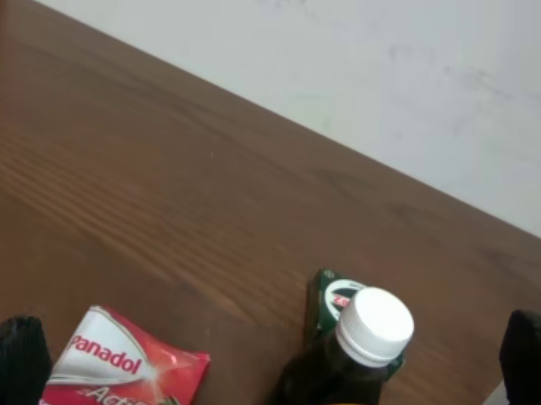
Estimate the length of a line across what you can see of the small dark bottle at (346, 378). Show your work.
Real size ≈ 4.0 cm
Endpoints: (301, 351), (378, 398)
Size in the image = √((378 - 301)² + (398 - 351)²) = 90 px
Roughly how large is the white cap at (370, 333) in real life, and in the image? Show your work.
Real size ≈ 3.4 cm
Endpoints: (351, 358), (397, 298)
Size in the image = √((397 - 351)² + (358 - 298)²) = 76 px
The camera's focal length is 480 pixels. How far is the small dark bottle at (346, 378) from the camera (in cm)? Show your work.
Depth = focal length × real size / size in the image = 480 × 4.0 / 90 = 21.3 cm
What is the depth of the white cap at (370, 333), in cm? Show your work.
Depth = focal length × real size / size in the image = 480 × 3.4 / 76 = 21.5 cm
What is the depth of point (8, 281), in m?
0.29
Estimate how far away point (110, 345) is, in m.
0.23
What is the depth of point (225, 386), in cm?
28.0
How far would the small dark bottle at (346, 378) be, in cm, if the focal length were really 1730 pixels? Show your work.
Depth = focal length × real size / size in the image = 1730 × 4.0 / 90 = 76.9 cm
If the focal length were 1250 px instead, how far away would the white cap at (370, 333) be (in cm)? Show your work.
Depth = focal length × real size / size in the image = 1250 × 3.4 / 76 = 55.9 cm
